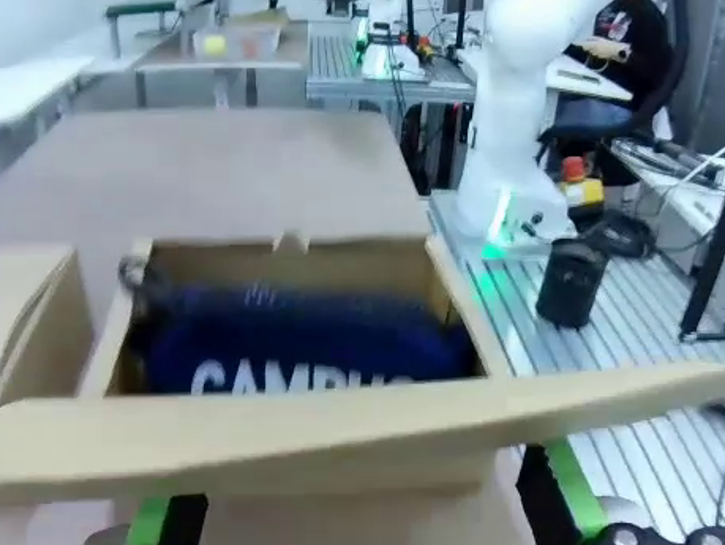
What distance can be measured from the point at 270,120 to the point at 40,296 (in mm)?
657

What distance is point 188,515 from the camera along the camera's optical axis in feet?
0.37

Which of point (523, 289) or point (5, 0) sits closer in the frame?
point (523, 289)

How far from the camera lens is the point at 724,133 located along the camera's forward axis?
2958 mm

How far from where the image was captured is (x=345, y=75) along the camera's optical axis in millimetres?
1988

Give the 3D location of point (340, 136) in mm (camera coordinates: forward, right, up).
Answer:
(896, -34, 217)

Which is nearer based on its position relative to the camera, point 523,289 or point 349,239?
point 349,239

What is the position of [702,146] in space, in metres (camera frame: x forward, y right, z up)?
(3.178, 2.181, 0.830)

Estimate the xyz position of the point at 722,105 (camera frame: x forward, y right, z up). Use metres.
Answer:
(2.944, 2.220, 1.050)

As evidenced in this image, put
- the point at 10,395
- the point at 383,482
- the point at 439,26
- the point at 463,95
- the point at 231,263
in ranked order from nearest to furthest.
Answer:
1. the point at 10,395
2. the point at 383,482
3. the point at 231,263
4. the point at 463,95
5. the point at 439,26

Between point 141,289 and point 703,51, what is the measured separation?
12.629 ft

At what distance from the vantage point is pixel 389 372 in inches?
14.40

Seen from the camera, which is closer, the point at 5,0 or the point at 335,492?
the point at 335,492

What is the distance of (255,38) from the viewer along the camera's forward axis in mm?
1985

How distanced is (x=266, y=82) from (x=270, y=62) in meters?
1.25

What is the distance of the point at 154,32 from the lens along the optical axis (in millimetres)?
2337

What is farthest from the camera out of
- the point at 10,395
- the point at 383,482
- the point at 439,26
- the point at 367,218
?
the point at 439,26

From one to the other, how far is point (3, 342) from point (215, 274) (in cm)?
17.7

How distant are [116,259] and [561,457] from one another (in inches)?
20.42

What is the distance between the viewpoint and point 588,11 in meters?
0.71

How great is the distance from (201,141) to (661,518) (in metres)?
0.79

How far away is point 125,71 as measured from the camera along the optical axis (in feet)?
5.93

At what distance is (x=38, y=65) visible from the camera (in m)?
1.51
